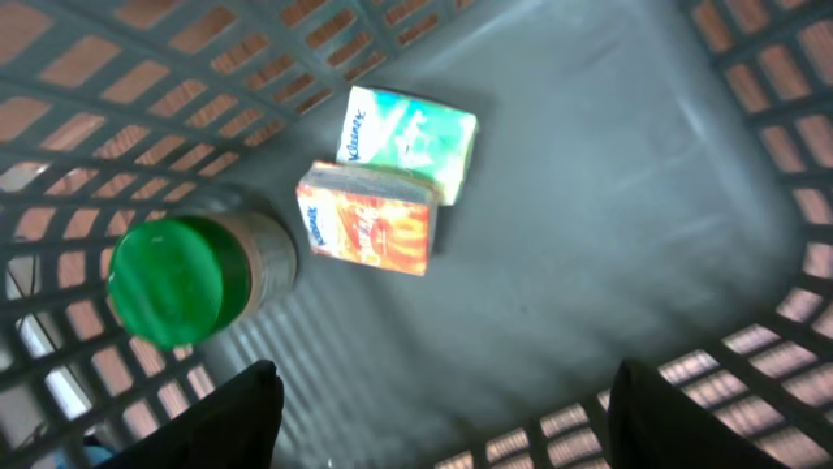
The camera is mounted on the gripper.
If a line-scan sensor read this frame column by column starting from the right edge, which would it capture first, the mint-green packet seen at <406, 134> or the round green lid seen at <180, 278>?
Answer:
The mint-green packet
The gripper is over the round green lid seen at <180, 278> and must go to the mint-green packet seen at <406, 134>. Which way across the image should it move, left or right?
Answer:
Right
